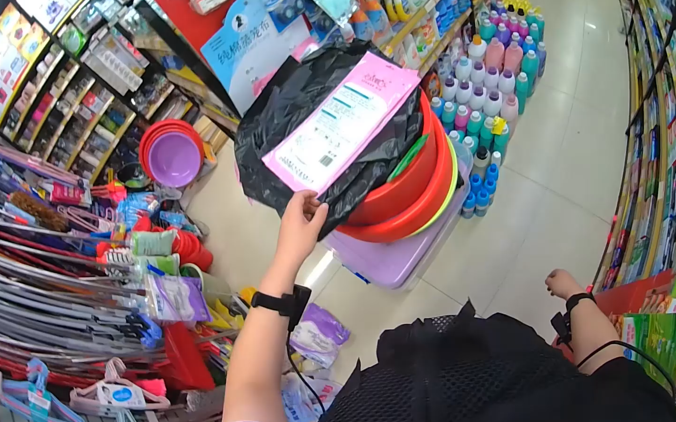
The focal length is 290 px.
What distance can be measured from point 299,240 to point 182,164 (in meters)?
2.12

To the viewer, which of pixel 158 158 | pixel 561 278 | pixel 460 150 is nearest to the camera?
pixel 561 278

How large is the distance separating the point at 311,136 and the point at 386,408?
22.33 inches

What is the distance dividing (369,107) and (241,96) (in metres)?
0.31

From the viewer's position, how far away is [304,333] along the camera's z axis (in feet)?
4.63

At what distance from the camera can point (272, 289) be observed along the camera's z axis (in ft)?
1.36

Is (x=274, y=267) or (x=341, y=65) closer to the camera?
(x=274, y=267)

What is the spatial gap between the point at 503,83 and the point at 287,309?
5.117ft

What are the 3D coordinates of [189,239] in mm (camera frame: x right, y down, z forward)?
(-999, 210, 1773)

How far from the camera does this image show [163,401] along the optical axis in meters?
0.77

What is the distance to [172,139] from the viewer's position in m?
2.08

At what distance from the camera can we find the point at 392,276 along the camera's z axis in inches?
39.48

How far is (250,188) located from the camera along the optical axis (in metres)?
0.68

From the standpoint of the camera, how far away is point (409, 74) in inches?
24.81

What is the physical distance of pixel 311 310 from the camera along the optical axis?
1.48 m

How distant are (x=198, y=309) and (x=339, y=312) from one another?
2.420 feet

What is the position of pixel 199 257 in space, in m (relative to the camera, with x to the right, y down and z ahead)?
(-0.933, 0.328, 1.791)

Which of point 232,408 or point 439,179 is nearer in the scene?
point 232,408

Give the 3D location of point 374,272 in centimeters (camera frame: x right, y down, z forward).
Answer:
(13.0, 22.5, 103.1)

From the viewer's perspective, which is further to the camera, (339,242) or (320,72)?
(339,242)

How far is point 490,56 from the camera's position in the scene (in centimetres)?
137.2

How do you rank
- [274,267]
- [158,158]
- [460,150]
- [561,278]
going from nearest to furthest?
[274,267]
[561,278]
[460,150]
[158,158]

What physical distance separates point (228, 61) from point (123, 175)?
2.22 meters
